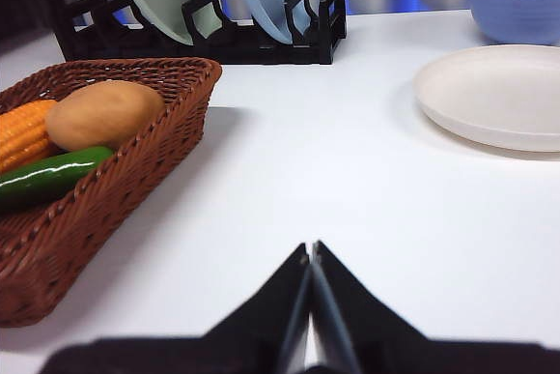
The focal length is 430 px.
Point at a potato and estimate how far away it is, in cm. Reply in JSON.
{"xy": [103, 113], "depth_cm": 33.5}
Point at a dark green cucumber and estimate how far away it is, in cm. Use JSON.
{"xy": [43, 181], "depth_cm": 31.2}
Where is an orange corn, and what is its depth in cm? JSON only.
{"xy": [21, 139], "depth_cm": 33.9}
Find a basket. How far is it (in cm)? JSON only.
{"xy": [45, 244], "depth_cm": 21.9}
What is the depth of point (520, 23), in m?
0.489
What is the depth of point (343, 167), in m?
0.358
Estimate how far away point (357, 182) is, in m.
0.340
